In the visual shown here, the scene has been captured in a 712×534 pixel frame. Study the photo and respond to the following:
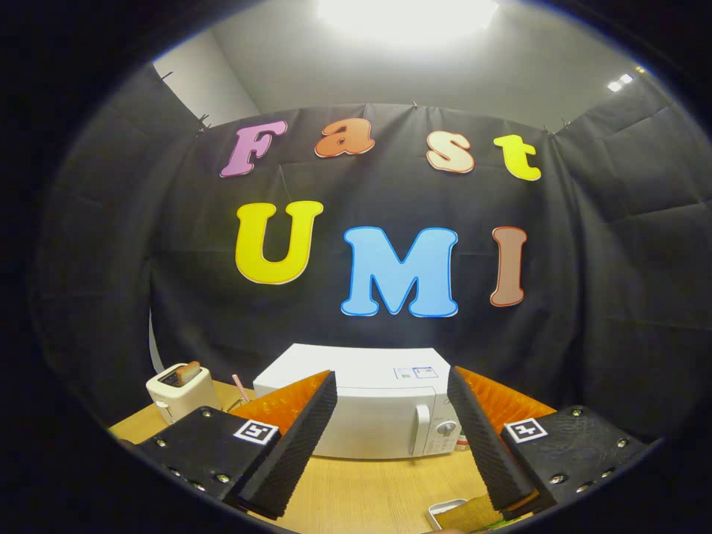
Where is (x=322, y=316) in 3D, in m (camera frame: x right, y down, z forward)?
(-0.103, 0.165, 0.703)

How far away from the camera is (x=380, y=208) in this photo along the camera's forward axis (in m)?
0.73

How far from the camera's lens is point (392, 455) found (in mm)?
357

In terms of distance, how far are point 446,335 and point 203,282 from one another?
0.84 m

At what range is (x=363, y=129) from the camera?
82.0 cm

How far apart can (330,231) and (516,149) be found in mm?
861

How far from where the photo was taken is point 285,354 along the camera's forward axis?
562mm

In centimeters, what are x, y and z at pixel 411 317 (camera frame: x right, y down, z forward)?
(15.8, 16.5, 67.0)

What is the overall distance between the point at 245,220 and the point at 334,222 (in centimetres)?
32.1

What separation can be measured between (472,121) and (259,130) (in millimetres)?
936

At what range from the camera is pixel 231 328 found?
736 mm

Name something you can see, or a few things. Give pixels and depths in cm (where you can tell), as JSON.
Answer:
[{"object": "white microwave", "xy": [365, 404], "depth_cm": 35.8}, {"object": "wooden desk", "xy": [372, 493]}, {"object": "small food tray", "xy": [457, 512]}, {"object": "toaster", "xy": [181, 391]}]

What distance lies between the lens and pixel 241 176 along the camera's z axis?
2.679ft

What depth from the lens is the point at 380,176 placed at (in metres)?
0.76

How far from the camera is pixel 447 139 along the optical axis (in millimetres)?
781

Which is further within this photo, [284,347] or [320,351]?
[284,347]

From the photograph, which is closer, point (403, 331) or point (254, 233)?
point (403, 331)
